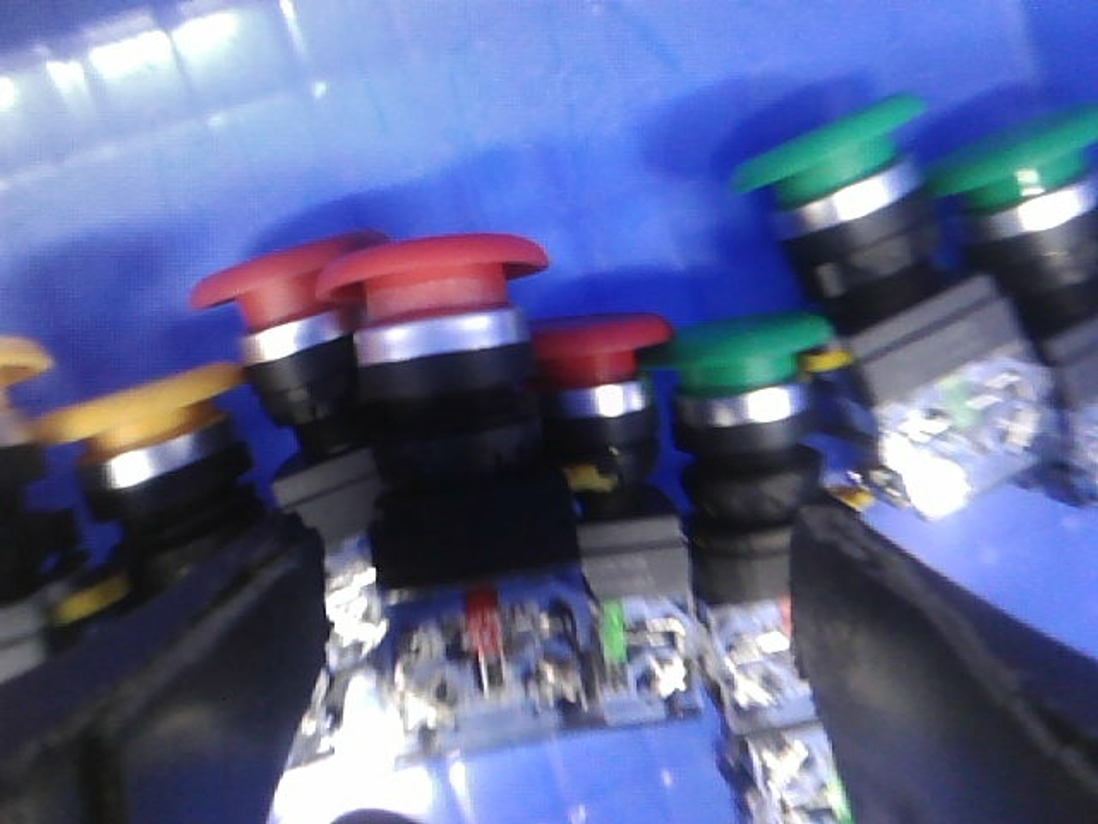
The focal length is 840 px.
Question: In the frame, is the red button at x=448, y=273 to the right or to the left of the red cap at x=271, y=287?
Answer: right

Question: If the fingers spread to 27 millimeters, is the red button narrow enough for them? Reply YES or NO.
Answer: YES

